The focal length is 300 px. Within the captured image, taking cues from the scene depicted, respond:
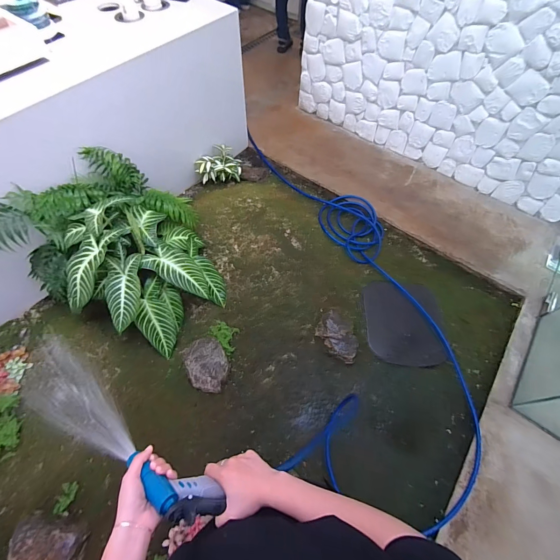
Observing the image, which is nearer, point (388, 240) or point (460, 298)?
point (460, 298)

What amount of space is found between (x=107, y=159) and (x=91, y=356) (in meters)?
0.873

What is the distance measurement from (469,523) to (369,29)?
2350 mm

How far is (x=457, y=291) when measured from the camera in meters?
1.567

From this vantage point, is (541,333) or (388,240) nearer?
(541,333)

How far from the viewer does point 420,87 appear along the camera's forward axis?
1.681 metres

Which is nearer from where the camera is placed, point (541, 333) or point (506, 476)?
point (506, 476)

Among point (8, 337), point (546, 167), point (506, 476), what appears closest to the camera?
point (506, 476)

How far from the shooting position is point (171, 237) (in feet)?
4.440

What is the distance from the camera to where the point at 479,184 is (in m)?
1.766

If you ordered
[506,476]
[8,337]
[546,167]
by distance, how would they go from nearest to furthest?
[506,476] → [8,337] → [546,167]

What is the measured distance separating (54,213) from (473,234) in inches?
82.09

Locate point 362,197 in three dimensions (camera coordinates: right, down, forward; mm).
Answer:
(500, -502, 1795)

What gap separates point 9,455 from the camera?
1.162 meters

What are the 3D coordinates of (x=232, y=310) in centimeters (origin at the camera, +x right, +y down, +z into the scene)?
(-22.5, 14.5, 140.3)

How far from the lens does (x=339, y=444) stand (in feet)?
4.121

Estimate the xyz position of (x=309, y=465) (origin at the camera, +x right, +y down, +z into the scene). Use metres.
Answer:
(0.116, 0.739, 1.178)

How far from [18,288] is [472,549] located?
214.3 cm

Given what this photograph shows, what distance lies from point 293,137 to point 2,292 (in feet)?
6.137

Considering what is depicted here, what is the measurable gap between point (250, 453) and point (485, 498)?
3.763 feet

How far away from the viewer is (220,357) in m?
1.280

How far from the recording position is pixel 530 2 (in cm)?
124.4

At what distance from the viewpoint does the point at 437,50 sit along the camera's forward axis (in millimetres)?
1532
